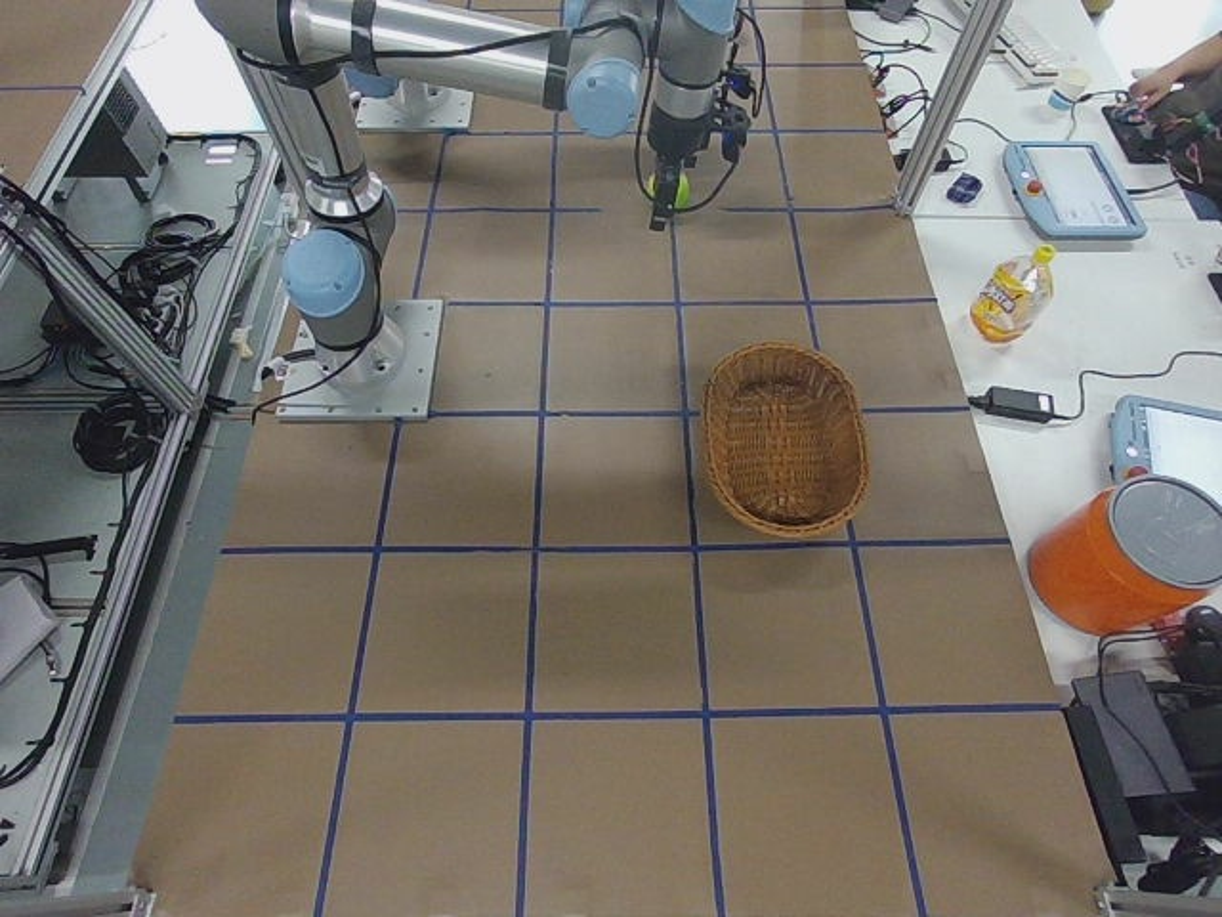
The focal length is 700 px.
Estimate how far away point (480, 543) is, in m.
1.066
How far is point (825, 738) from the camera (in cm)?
92.9
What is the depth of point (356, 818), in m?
0.887
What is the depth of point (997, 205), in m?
1.524
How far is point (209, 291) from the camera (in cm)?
217.7
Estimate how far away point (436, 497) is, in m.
1.107
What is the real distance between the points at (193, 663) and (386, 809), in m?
0.348
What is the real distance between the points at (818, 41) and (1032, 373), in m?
0.972
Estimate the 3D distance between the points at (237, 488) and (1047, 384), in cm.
141.8
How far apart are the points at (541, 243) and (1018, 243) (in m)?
0.992
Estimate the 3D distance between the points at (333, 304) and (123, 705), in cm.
134.3
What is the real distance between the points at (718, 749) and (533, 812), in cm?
25.0
